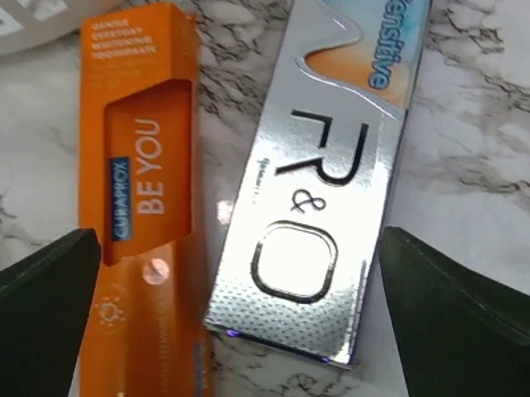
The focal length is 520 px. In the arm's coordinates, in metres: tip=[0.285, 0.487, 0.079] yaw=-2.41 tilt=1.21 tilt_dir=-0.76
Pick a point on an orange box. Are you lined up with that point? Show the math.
Orange box: pixel (145, 357)
Going straight down, the gripper lands at: (249, 252)
Error right in the image ≈ -0.036 m
Error up in the image ≈ -0.031 m
Image right, in the arm's axes = (cos(yaw), sin(yaw)) = (cos(-2.41), sin(-2.41)) = (-0.744, -0.668)
Image up, in the arm's axes = (-sin(yaw), cos(yaw)) = (0.668, -0.744)
Move = error right × image right + error up × image up = -0.036 × (-0.744, -0.668) + (-0.031) × (0.668, -0.744) = (0.006, 0.047) m
New position = tip + move = (0.285, 0.487) + (0.006, 0.047) = (0.291, 0.534) m
Distance to move = √(0.006² + 0.047²) = 0.047 m
Lined up (within 0.02 m)? 0.047 ≥ 0.02, so no
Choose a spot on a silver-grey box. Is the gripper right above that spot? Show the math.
Silver-grey box: pixel (311, 203)
Going straight down, the gripper lands at: (249, 252)
Error right in the image ≈ 0.020 m
Error up in the image ≈ 0.015 m
Image right, in the arm's axes = (cos(yaw), sin(yaw)) = (cos(-2.41), sin(-2.41)) = (-0.744, -0.668)
Image up, in the arm's axes = (-sin(yaw), cos(yaw)) = (0.668, -0.744)
Move = error right × image right + error up × image up = 0.020 × (-0.744, -0.668) + 0.015 × (0.668, -0.744) = (-0.005, -0.025) m
New position = tip + move = (0.285, 0.487) + (-0.005, -0.025) = (0.280, 0.462) m
Distance to move = √((-0.005)² + (-0.025)²) = 0.025 m
Lined up (within 0.02 m)? 0.025 ≥ 0.02, so no
